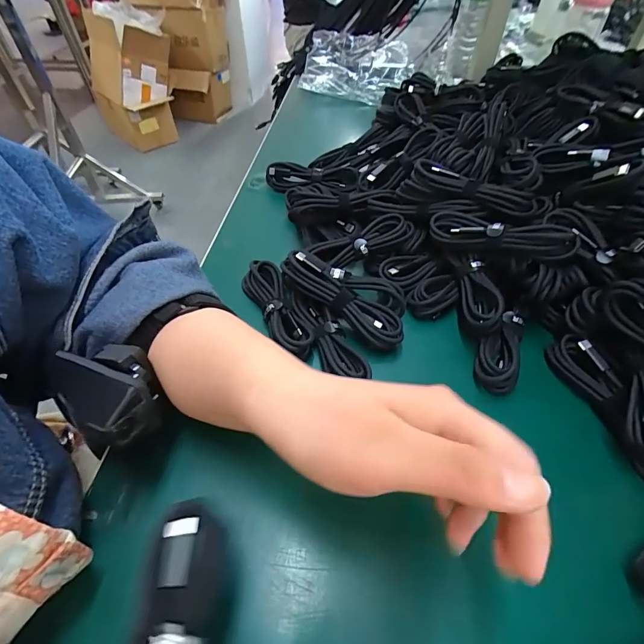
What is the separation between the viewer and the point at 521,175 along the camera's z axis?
0.334m

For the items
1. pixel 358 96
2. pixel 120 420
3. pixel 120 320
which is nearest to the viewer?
pixel 120 420

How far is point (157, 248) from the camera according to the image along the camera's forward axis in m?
0.252

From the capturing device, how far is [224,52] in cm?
215.7

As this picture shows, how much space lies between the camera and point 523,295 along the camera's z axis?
0.964 ft

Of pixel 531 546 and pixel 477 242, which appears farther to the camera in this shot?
pixel 477 242

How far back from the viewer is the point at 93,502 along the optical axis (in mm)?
221

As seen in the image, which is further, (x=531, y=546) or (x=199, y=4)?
(x=199, y=4)

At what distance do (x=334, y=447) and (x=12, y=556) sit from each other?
0.458 ft

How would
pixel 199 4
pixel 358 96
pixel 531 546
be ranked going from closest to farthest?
pixel 531 546 < pixel 358 96 < pixel 199 4

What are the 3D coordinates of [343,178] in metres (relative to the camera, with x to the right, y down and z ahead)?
(0.026, -0.174, 0.443)

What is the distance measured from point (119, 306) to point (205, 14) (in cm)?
265.1

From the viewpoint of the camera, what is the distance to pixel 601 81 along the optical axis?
430 millimetres

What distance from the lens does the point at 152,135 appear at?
2.152 m

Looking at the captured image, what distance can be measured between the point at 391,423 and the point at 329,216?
0.289m

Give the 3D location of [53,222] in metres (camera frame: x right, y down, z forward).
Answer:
(-0.151, -0.056, 0.205)

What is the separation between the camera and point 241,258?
0.379m

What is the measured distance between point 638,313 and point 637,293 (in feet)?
0.055

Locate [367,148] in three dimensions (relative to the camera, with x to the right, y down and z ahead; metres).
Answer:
(0.058, -0.223, 0.467)

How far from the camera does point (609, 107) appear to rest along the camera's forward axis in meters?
0.358

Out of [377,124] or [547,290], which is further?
[377,124]

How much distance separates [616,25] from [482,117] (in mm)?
1061

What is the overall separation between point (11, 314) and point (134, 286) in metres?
0.060
